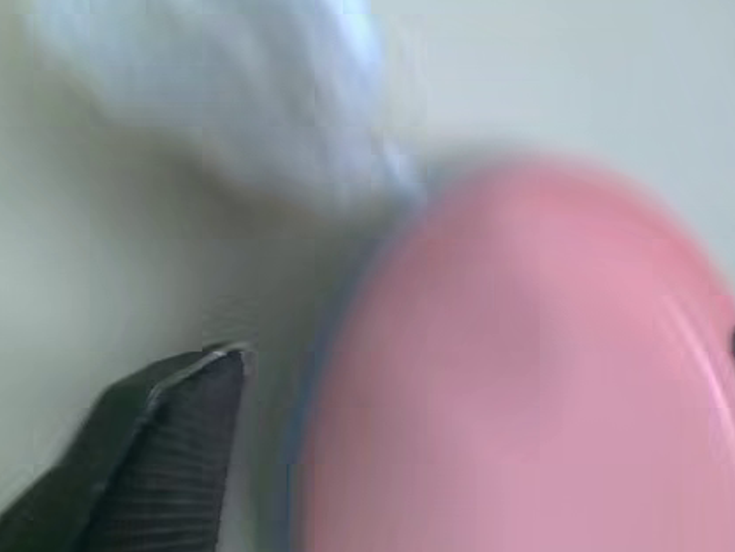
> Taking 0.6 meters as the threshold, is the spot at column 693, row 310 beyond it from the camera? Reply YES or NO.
NO
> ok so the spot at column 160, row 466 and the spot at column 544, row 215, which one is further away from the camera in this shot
Out of the spot at column 160, row 466 and the spot at column 544, row 215, the one further from the camera is the spot at column 544, row 215.
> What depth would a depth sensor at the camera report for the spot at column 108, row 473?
Along the camera's viewing axis, the spot at column 108, row 473 is 0.063 meters out.
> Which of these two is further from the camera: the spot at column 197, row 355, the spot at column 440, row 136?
Comparing the spot at column 440, row 136 and the spot at column 197, row 355, the more distant object is the spot at column 440, row 136.
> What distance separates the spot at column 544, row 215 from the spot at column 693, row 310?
The distance separating the spot at column 544, row 215 and the spot at column 693, row 310 is roughly 0.077 meters.
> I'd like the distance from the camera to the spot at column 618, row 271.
By my estimate, the spot at column 618, row 271 is 0.219 meters from the camera.
